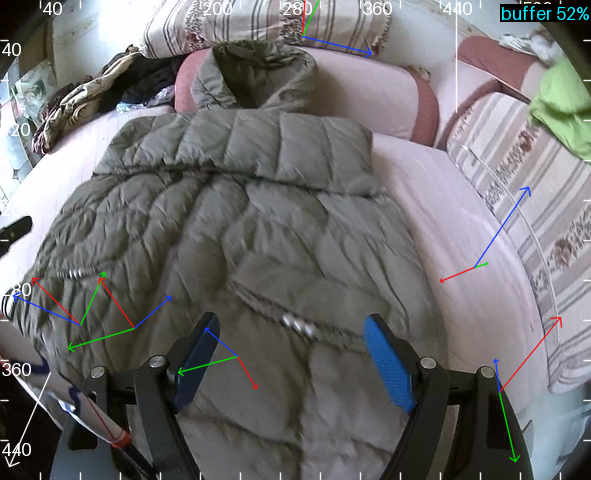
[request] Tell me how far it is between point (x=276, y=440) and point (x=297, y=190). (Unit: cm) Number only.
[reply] 26.2
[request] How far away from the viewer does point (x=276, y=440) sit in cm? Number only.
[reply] 11.2
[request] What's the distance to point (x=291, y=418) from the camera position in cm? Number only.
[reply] 12.2
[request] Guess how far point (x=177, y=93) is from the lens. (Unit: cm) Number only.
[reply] 49.1
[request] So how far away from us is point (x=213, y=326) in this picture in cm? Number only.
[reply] 9.8
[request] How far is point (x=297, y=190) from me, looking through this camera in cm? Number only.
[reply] 27.8
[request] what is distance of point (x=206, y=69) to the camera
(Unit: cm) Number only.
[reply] 35.5
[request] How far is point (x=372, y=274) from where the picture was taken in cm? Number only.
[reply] 18.7
